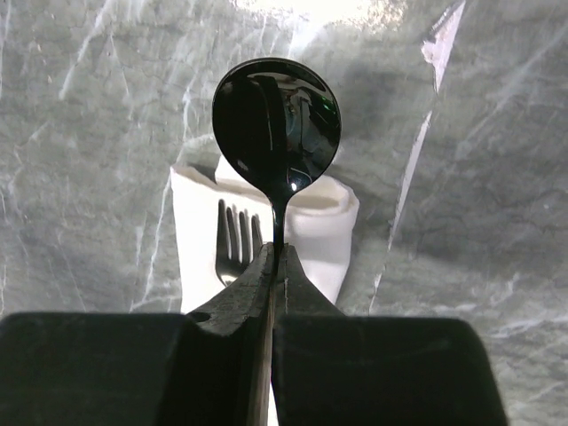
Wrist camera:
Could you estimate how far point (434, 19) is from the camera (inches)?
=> 4.7 in
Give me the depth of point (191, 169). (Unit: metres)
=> 0.176 m
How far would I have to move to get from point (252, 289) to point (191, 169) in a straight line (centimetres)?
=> 9.9 cm
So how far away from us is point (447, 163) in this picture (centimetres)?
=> 13.8 cm
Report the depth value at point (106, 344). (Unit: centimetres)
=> 3.2 cm
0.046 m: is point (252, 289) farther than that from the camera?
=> Yes
